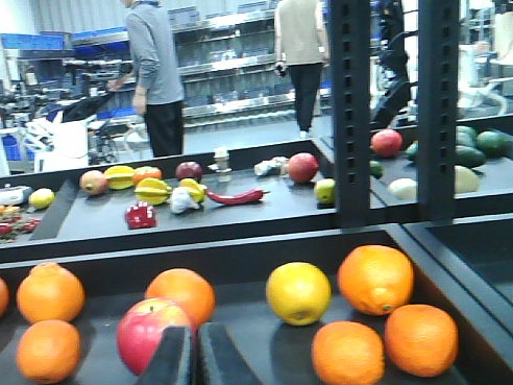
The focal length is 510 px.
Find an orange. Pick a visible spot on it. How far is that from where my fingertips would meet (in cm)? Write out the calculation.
Where the fingertips would meet: pixel (191, 363), depth ≈ 12.0 cm
Orange: pixel (420, 333), depth ≈ 54.2 cm
Ahead = object depth − fingertip depth = 54.2 − 12.0 = 42.2 cm
Right of the fingertips ≈ 24.0 cm
Down from the fingertips ≈ 7.3 cm
Distance = √(ahead² + right² + down²) = √(42.2² + 24.0² + 7.3²) = 49.1 cm
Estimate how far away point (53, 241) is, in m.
0.978
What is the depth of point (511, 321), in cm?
52.6
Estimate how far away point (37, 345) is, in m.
0.625
